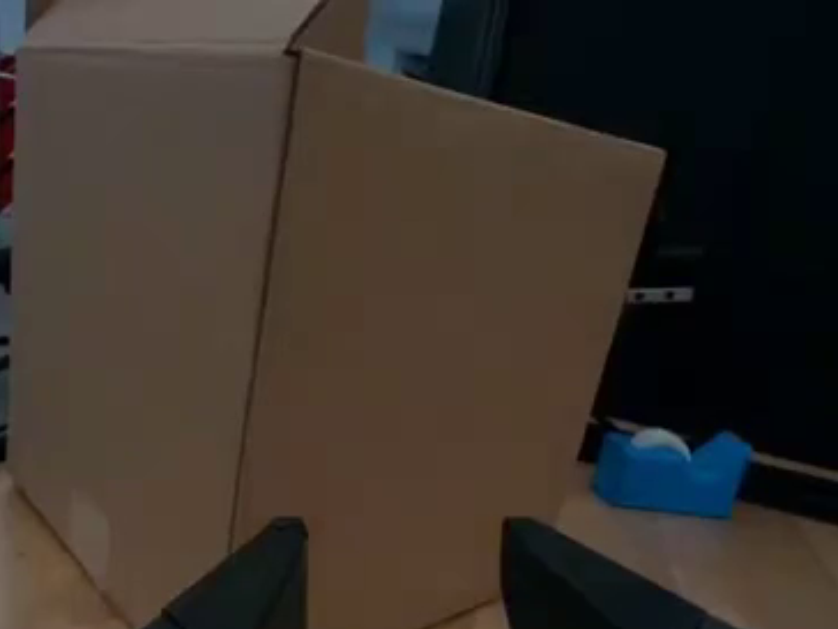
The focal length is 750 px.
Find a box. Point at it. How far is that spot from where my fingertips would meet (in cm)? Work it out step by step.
Where the fingertips would meet: pixel (402, 553), depth ≈ 11.0 cm
Box: pixel (330, 243), depth ≈ 25.3 cm
Ahead = object depth - fingertip depth = 25.3 - 11.0 = 14.3 cm
Right of the fingertips ≈ -1.1 cm
Down from the fingertips ≈ -8.0 cm
Distance = √(ahead² + right² + down²) = √(14.3² + (-1.1)² + (-8.0)²) = 16.4 cm
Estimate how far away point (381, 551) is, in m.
0.353
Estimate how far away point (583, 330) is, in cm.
38.4
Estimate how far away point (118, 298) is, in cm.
32.3
